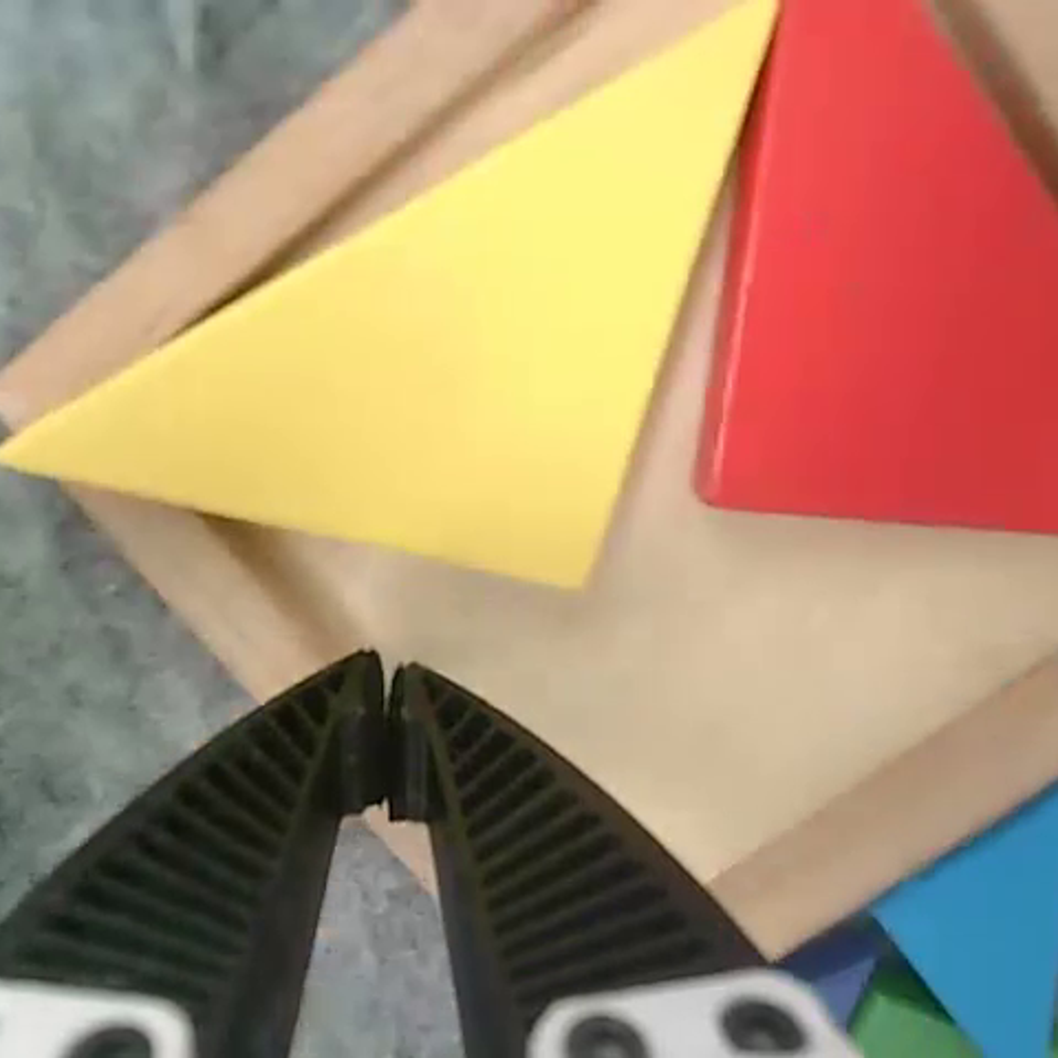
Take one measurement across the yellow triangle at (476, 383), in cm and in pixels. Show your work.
Physical size ≈ 5.1 cm
Edge pixels: (379, 221), (589, 573)
Size in pixels = sqrt((589 - 379)^2 + (573 - 221)^2) = 410 px
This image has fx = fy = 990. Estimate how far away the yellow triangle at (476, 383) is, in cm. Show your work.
Depth = focal length * physical size / size in pixels = 990 * 5.1 / 410 = 12.3 cm
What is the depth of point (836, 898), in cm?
14.0
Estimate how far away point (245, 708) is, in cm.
14.0
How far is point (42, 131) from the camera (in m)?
0.121
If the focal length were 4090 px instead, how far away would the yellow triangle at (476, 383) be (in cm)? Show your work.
Depth = focal length * physical size / size in pixels = 4090 * 5.1 / 410 = 50.9 cm
